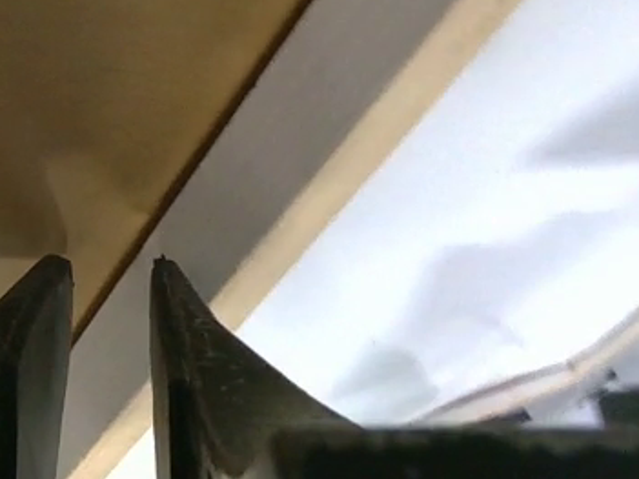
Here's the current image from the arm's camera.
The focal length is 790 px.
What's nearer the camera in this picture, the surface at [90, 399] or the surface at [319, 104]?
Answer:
surface at [319, 104]
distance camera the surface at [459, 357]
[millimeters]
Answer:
371
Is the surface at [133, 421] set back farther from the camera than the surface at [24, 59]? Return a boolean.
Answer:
true
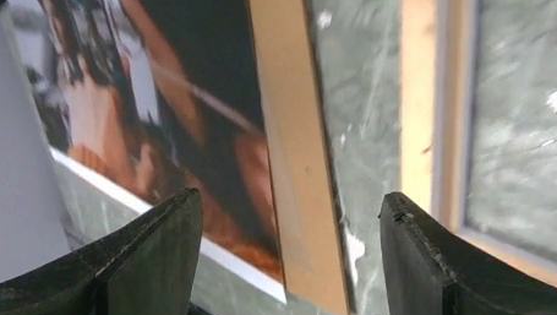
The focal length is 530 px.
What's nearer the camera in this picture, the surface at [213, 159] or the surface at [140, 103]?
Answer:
surface at [213, 159]
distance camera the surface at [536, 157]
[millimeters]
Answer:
194
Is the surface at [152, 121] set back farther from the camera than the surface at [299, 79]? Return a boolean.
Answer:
true
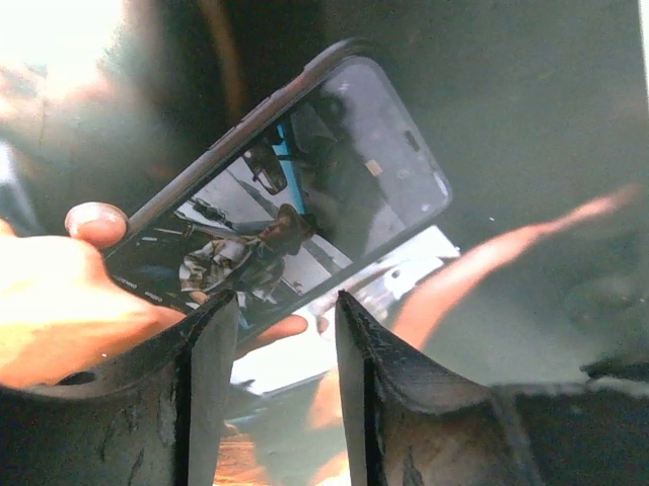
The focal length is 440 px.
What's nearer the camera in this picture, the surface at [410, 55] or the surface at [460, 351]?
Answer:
surface at [410, 55]
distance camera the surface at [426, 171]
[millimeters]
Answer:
135
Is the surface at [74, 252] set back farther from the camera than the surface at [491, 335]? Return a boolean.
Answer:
false
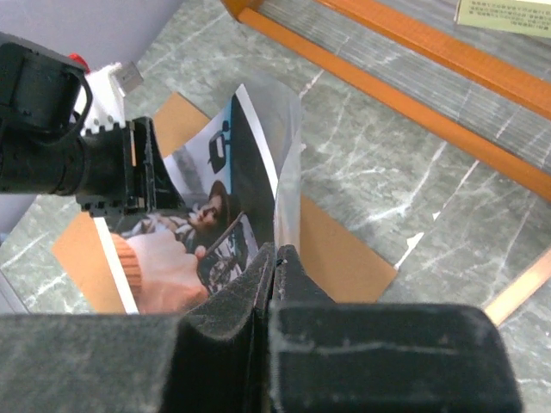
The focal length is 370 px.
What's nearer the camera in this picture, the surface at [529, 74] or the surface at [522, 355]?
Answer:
surface at [529, 74]
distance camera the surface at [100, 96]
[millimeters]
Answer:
372
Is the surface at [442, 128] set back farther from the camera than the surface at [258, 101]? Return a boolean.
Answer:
false
